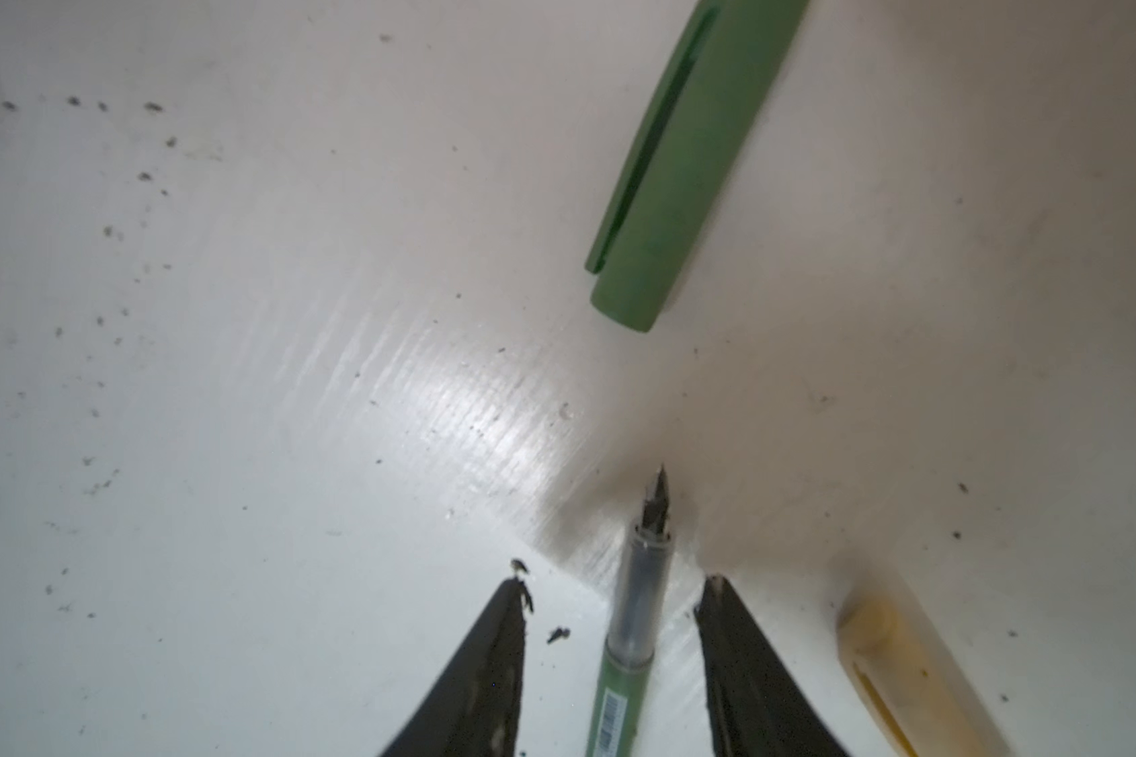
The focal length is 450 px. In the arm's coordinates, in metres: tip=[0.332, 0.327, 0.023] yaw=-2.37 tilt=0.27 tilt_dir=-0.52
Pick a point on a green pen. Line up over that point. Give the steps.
Green pen: pixel (625, 619)
Going straight down, the gripper lands at: (612, 562)
Offset right in the picture ≈ 0.004 m
Offset up in the picture ≈ -0.011 m
Picture right, in the arm's axes = (cos(yaw), sin(yaw)) = (cos(-2.37), sin(-2.37)) = (-0.717, -0.697)
Picture up, in the arm's axes = (-sin(yaw), cos(yaw)) = (0.697, -0.717)
Move = offset right · picture right + offset up · picture up = 0.004 · (-0.717, -0.697) + (-0.011) · (0.697, -0.717) = (-0.011, 0.005) m
Target = tip + move = (0.332, 0.327) + (-0.011, 0.005) = (0.321, 0.332) m
Distance to move = √((-0.011)² + 0.005²) = 0.012 m
Lined up already (within 0.02 m)? 0.012 < 0.02, so yes
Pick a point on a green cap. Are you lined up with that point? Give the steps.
Green cap: pixel (696, 145)
Going straight down, the gripper lands at: (612, 562)
Offset right in the picture ≈ 0.015 m
Offset up in the picture ≈ 0.084 m
Picture right, in the arm's axes = (cos(yaw), sin(yaw)) = (cos(-2.37), sin(-2.37)) = (-0.717, -0.697)
Picture up, in the arm's axes = (-sin(yaw), cos(yaw)) = (0.697, -0.717)
Move = offset right · picture right + offset up · picture up = 0.015 · (-0.717, -0.697) + 0.084 · (0.697, -0.717) = (0.048, -0.071) m
Target = tip + move = (0.332, 0.327) + (0.048, -0.071) = (0.380, 0.256) m
Distance to move = √(0.048² + (-0.071)²) = 0.086 m
Lined up (within 0.02 m)? 0.086 ≥ 0.02, so no
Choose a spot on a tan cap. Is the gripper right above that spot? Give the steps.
Tan cap: pixel (914, 683)
Going straight down, the gripper lands at: (612, 562)
Offset right in the picture ≈ 0.066 m
Offset up in the picture ≈ -0.018 m
Picture right, in the arm's axes = (cos(yaw), sin(yaw)) = (cos(-2.37), sin(-2.37)) = (-0.717, -0.697)
Picture up, in the arm's axes = (-sin(yaw), cos(yaw)) = (0.697, -0.717)
Move = offset right · picture right + offset up · picture up = 0.066 · (-0.717, -0.697) + (-0.018) · (0.697, -0.717) = (-0.060, -0.033) m
Target = tip + move = (0.332, 0.327) + (-0.060, -0.033) = (0.272, 0.294) m
Distance to move = √((-0.060)² + (-0.033)²) = 0.068 m
Lined up (within 0.02 m)? 0.068 ≥ 0.02, so no
